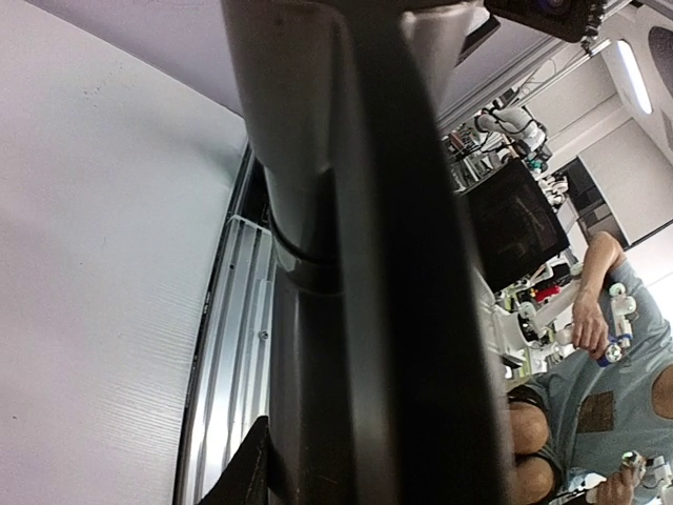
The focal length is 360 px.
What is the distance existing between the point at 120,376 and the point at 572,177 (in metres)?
6.228

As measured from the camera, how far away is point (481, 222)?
1.503m

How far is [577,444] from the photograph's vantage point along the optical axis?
68.8cm

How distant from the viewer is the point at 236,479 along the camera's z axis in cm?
6.2

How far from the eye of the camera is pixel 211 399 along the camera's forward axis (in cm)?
37.2

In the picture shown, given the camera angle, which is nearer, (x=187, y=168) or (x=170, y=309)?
(x=170, y=309)

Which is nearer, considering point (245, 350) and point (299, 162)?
point (299, 162)

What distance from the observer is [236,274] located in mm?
483

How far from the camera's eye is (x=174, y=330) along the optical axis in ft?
1.287

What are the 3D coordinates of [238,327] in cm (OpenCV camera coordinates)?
(-11.5, 10.5, 44.4)

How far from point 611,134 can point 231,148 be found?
622.8 cm

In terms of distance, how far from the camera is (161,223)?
0.448 meters

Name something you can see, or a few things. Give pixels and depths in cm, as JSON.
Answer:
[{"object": "person", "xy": [599, 399], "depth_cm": 69.6}, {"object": "monitor", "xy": [515, 226], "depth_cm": 143.8}]

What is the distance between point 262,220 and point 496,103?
1962mm

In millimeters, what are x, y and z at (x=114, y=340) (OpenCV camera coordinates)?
(-234, 104, 337)

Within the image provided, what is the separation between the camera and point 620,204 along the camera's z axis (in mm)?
3780

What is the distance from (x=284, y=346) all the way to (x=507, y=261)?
1.612 m

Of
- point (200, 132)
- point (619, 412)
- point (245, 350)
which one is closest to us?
point (245, 350)
